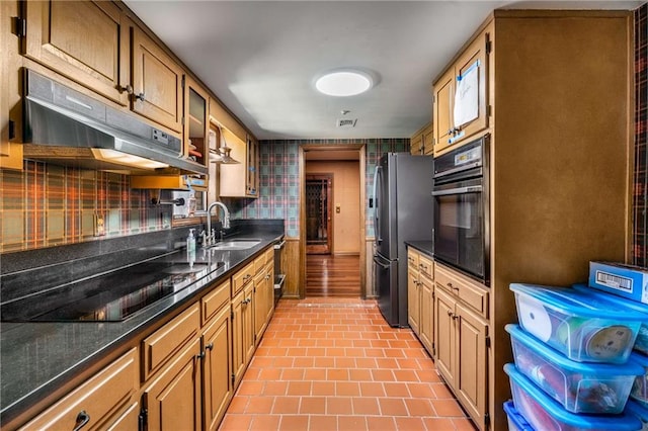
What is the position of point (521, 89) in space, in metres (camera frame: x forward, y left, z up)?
(1.43, -0.99, 0.63)

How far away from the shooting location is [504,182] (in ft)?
4.69

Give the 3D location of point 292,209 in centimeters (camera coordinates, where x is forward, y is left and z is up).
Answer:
(414, 46, 8)

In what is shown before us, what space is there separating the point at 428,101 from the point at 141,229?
2590mm

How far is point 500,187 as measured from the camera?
143 cm

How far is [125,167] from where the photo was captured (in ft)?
4.71

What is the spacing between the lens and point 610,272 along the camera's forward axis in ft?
4.14

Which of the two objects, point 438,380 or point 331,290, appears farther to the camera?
point 331,290

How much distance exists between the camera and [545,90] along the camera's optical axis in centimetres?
143

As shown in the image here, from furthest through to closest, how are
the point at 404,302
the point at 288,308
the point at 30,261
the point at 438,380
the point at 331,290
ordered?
the point at 331,290
the point at 288,308
the point at 404,302
the point at 438,380
the point at 30,261

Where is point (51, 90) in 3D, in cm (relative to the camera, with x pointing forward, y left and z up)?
(101, 96, 44)

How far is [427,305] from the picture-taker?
93.6 inches

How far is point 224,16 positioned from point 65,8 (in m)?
0.64

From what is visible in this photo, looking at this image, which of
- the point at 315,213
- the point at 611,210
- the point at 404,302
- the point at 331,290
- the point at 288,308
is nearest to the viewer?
the point at 611,210

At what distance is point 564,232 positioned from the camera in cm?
143

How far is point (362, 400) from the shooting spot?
1.91 m

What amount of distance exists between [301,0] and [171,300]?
1.45m

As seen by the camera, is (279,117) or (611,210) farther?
(279,117)

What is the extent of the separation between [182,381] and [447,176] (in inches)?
72.8

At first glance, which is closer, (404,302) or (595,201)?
(595,201)

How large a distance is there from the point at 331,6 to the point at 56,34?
1.12 meters

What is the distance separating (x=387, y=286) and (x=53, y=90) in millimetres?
2984

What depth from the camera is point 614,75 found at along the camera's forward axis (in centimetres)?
140
